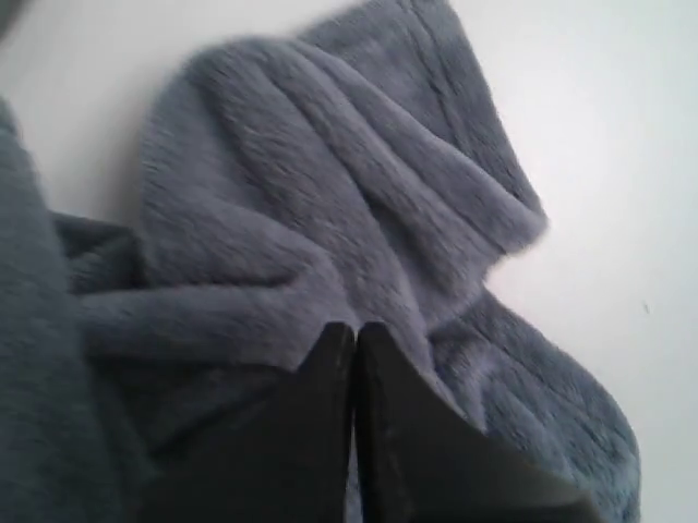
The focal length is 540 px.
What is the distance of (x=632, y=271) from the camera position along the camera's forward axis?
0.814ft

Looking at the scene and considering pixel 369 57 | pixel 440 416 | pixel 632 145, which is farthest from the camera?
pixel 632 145

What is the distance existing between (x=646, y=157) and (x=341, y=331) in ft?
0.651

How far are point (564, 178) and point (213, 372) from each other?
0.562ft

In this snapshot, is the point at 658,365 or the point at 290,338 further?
the point at 658,365

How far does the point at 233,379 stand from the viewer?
0.168 m

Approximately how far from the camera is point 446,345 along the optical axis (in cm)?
22.4

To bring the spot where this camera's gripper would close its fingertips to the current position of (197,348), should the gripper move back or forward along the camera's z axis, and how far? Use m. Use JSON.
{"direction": "forward", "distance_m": 0.045}

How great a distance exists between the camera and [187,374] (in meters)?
0.172

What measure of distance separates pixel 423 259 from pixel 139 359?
0.343 ft

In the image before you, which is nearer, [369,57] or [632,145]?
[369,57]

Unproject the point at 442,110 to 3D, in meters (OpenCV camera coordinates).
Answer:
(0.038, -0.053, 0.219)

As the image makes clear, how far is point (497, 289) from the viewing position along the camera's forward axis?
0.242 m

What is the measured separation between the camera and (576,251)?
0.245m

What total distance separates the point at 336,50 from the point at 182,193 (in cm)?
8.7

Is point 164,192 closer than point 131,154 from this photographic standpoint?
Yes

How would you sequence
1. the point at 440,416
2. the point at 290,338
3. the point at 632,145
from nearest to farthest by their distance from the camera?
the point at 440,416 < the point at 290,338 < the point at 632,145

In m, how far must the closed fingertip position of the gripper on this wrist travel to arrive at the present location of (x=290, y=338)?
0.046

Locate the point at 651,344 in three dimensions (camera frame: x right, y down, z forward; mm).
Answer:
(141, 49, 252)

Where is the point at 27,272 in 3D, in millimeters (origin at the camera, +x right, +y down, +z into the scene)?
(-88, 9, 150)

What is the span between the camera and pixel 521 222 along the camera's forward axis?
204 millimetres

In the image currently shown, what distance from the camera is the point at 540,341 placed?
0.784 ft

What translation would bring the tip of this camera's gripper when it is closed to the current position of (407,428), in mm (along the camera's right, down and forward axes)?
(7, -8, -46)

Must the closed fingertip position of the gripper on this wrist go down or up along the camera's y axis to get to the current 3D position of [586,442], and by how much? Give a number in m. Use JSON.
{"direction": "down", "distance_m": 0.052}

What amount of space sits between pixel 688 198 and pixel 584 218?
0.050m

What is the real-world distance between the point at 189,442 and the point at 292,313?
54 millimetres

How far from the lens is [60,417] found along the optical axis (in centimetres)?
14.3
